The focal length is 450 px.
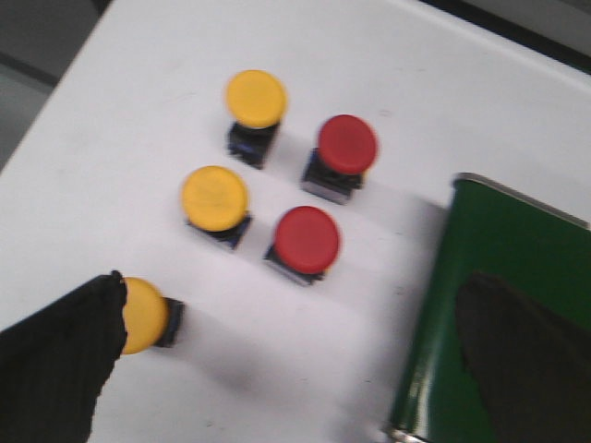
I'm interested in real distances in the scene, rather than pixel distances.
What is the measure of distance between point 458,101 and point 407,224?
0.381 feet

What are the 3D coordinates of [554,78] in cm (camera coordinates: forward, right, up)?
(39.1, 22.1, 10.5)

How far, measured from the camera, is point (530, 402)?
7.6 cm

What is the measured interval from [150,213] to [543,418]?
0.286m

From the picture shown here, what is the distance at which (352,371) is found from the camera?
30.4 cm

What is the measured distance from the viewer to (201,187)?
0.253 m

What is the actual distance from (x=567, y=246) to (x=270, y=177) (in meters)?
0.198

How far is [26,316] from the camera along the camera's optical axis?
29.2 cm

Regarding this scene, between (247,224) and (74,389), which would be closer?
(74,389)

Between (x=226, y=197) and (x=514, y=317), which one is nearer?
(x=514, y=317)

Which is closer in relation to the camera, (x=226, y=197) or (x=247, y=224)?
(x=226, y=197)

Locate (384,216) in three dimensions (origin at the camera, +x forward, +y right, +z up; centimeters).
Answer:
(33.9, 6.6, -1.2)

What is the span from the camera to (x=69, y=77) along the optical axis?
34.1 centimetres

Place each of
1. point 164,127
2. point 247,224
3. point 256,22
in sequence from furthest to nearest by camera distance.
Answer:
point 256,22, point 164,127, point 247,224

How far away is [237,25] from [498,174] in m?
0.240

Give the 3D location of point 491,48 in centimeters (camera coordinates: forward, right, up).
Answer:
(39.2, 16.8, 13.1)

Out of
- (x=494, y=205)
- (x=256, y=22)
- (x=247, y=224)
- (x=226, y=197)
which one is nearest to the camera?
(x=226, y=197)

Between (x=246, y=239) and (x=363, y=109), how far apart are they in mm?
140

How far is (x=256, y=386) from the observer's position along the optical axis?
29.6 centimetres

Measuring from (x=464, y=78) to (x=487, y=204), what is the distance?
0.150 metres

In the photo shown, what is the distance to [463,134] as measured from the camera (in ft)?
1.198

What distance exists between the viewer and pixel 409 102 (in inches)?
14.48

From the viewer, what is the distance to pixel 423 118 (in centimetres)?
36.5
